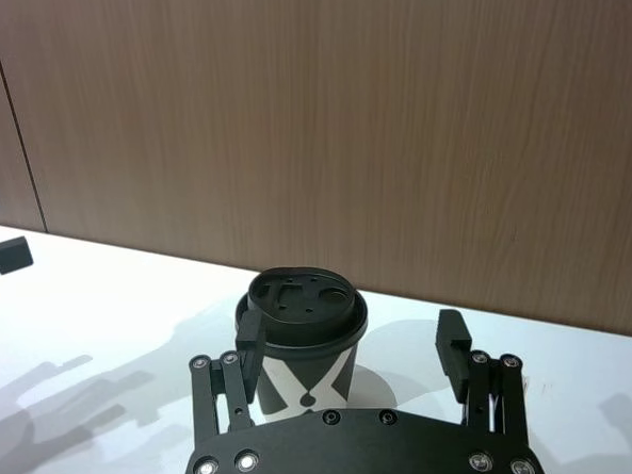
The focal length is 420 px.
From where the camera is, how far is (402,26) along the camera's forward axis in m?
0.36

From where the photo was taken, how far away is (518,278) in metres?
0.42

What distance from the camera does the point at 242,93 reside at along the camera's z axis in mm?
443

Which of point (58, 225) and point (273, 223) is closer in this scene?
point (273, 223)

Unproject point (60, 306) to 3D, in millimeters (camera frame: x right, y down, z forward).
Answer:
(-282, 76, 466)

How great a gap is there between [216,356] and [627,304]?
1.298ft

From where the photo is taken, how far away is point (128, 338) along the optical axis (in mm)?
413

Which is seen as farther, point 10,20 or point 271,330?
point 10,20

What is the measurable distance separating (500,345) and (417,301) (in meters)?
0.10

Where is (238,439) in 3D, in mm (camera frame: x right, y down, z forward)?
(-21, 54, 113)

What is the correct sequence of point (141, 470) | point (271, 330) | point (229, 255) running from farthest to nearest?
point (229, 255)
point (141, 470)
point (271, 330)

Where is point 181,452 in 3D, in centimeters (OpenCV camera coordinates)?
(-9.5, 15.2, 29.7)

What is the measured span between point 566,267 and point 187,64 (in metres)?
0.45

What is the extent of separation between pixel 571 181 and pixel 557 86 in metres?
0.09

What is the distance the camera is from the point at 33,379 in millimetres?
365

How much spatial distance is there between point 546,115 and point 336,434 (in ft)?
1.15

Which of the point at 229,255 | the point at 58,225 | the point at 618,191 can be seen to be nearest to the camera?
the point at 618,191

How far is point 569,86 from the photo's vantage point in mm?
341

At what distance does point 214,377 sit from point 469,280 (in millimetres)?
356

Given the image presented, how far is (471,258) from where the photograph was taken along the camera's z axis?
0.43 meters

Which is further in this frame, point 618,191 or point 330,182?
point 330,182

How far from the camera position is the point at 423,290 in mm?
468

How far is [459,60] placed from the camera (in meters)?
0.36
